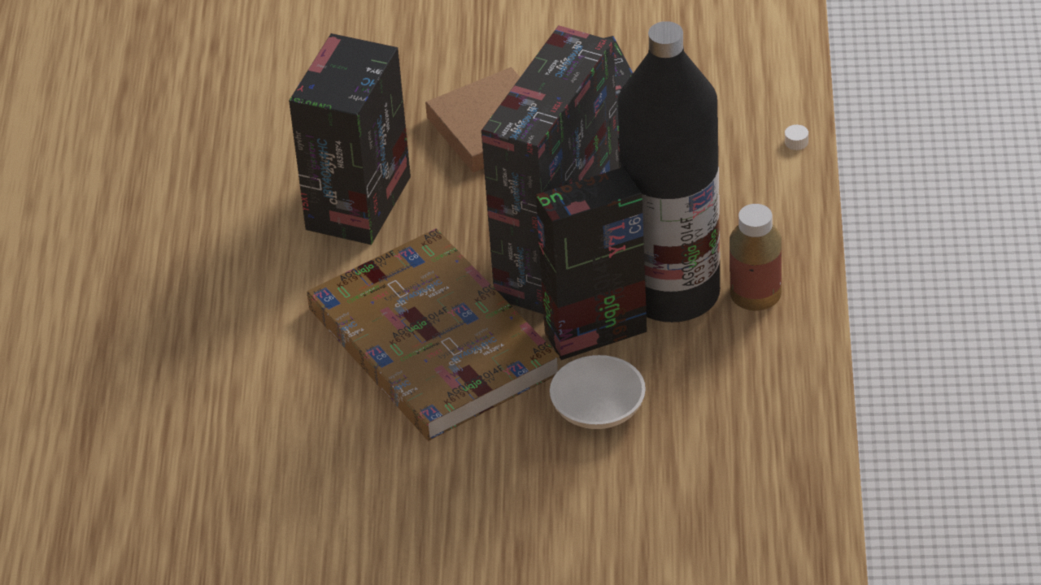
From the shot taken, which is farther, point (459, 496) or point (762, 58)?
point (762, 58)

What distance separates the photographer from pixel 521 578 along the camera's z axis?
298.9 centimetres

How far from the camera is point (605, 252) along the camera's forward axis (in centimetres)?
310.0

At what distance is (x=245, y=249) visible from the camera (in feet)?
10.816

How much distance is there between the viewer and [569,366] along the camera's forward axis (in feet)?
10.285

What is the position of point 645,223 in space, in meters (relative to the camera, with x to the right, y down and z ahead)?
(0.112, -0.062, 3.120)

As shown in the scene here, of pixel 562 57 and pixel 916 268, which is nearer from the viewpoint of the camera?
pixel 562 57

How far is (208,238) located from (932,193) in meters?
1.615

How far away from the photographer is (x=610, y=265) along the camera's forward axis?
3114 millimetres

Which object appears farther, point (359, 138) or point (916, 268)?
point (916, 268)

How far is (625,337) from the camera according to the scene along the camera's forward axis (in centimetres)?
318.4

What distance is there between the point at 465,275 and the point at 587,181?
197mm

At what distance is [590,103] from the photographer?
10.348ft

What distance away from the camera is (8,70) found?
11.482 ft

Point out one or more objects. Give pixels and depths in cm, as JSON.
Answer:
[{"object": "box", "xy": [546, 149], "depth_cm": 308.5}, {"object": "bottle", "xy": [755, 259], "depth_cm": 315.9}]

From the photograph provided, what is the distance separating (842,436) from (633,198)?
0.922ft

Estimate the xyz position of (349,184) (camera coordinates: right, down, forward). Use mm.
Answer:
(-159, -101, 3244)

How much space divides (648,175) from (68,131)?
0.662 meters
